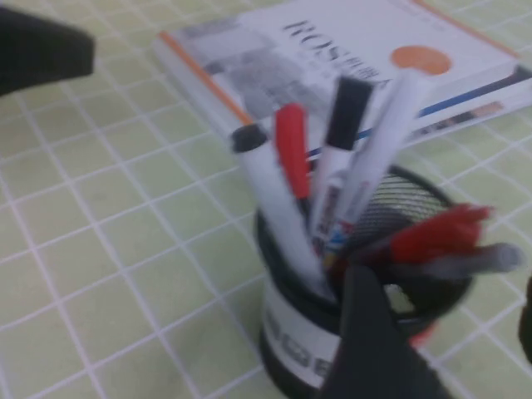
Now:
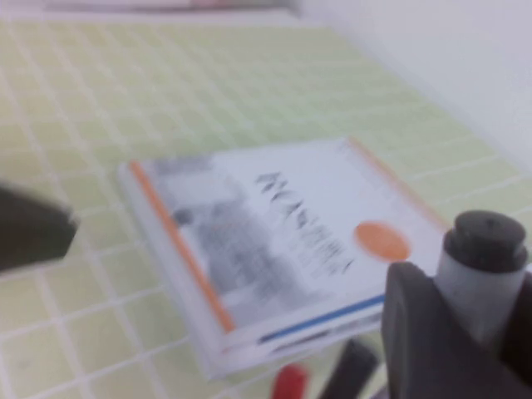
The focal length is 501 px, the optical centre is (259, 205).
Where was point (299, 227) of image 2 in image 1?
[331, 60]
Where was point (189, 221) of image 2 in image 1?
[220, 70]
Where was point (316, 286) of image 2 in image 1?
hidden
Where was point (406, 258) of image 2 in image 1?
[446, 72]
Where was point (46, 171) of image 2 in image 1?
hidden
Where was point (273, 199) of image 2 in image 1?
[302, 42]
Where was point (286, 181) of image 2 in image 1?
[314, 27]
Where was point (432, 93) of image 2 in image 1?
out of view
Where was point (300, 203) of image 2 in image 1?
[330, 42]
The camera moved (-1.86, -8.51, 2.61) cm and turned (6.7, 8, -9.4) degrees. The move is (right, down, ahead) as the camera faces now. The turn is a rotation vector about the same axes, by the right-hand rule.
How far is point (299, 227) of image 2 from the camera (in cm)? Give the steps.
Match in image 1: (331, 60)
Lens distortion: small
Corrected for the turn = (331, 60) rotated by (-6.7, -8, 9.4) degrees = (277, 130)
Disparity in y = 130 - 227 = -97 px
Pixels from centre = 130 - 205 = -75 px
Depth = (focal length · move down - pixels from centre · move ahead) / disparity = (501 · (-8.51) - (-75) · 2.61) / (-97) = (-4263.51 - (-195.75)) / (-97) = -4067.76 / (-97) = 41.9 cm
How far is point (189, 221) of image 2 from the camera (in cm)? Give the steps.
Match in image 1: (220, 70)
Lens distortion: small
Corrected for the turn = (220, 70) rotated by (-6.7, -8, 9.4) degrees = (168, 119)
Disparity in y = 119 - 221 = -102 px
Pixels from centre = 119 - 205 = -86 px
Depth = (focal length · move down - pixels from centre · move ahead) / disparity = (501 · (-8.51) - (-86) · 2.61) / (-102) = (-4263.51 - (-224.46)) / (-102) = -4039.05 / (-102) = 39.6 cm
